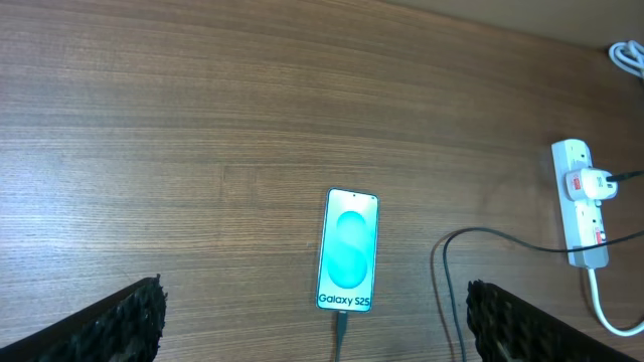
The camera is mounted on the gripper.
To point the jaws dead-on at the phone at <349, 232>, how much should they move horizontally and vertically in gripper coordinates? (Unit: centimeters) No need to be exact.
3 centimeters right, 16 centimeters down
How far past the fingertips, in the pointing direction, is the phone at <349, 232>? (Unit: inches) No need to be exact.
11 inches
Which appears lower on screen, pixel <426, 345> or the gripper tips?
pixel <426, 345>
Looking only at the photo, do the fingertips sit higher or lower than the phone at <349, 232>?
lower
